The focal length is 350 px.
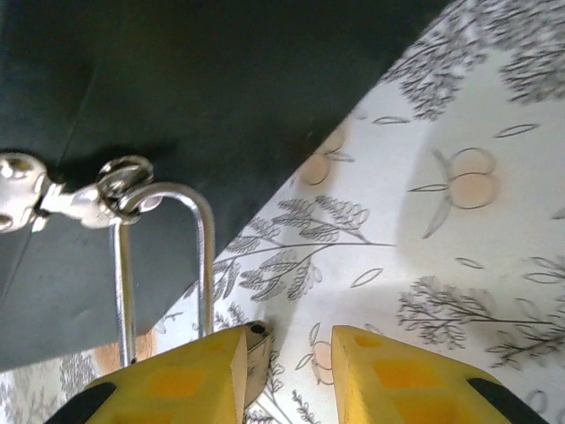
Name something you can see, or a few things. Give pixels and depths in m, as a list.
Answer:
- padlock (208, 265): 0.098 m

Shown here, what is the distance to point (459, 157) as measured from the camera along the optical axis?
0.086m

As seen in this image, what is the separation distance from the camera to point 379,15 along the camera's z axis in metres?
0.081

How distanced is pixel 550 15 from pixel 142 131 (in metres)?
0.092

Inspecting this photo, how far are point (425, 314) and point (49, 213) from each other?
9.4cm

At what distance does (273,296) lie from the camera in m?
0.125

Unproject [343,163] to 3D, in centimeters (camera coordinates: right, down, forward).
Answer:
(1.8, -1.5, 10.7)

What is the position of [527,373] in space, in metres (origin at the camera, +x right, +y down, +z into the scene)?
(0.054, 0.036, 0.076)

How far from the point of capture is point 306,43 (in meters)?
0.078

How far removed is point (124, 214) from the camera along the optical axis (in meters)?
0.080

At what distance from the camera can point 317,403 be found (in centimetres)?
11.1

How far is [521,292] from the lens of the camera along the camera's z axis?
7.7cm

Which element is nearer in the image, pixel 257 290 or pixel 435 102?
pixel 435 102

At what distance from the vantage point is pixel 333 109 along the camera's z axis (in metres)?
0.102

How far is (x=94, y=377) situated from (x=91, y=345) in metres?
0.089

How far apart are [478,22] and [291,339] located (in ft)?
0.351

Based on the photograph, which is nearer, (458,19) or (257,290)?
(458,19)

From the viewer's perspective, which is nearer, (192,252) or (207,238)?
(207,238)
